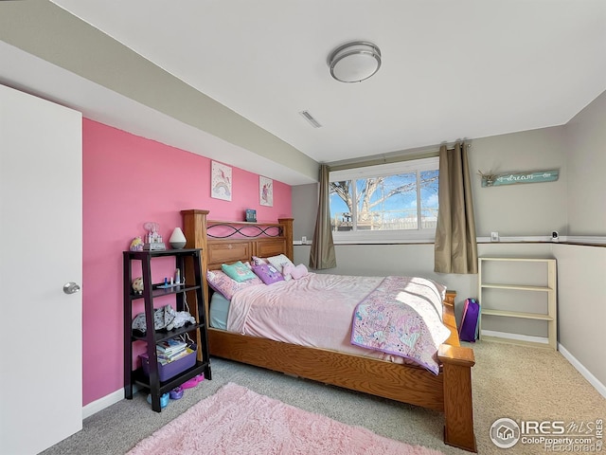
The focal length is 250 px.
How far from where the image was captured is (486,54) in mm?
1730

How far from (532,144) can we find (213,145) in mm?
3677

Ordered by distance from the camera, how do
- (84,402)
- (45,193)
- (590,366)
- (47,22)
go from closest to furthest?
(47,22) < (45,193) < (84,402) < (590,366)

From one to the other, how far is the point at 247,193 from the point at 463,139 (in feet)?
9.69

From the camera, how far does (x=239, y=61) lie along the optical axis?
1.76 m

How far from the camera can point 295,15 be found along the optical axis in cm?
140

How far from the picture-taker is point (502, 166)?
3.16 metres

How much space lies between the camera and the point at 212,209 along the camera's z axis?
300 centimetres

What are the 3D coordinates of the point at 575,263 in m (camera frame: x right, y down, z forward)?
(2.57, 0.34, 2.38)

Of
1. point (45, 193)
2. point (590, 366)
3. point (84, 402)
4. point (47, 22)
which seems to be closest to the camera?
point (47, 22)

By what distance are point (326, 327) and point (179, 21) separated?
223 cm

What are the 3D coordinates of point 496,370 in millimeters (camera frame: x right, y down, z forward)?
(1802, 1326, 2352)

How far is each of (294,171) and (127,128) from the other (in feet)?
6.56

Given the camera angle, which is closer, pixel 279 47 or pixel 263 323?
pixel 279 47

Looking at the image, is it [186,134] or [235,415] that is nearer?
[235,415]

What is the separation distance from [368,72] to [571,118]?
8.60 feet

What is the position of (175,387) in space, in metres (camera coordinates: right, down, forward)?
(-1.00, 1.25, 1.99)

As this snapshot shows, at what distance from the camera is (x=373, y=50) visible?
1.65 metres

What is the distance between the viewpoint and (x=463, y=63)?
1.83 m

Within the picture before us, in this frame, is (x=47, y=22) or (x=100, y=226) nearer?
(x=47, y=22)

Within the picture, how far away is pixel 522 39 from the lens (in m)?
1.60

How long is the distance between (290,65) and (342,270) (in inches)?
116

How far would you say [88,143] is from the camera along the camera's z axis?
1.91 metres
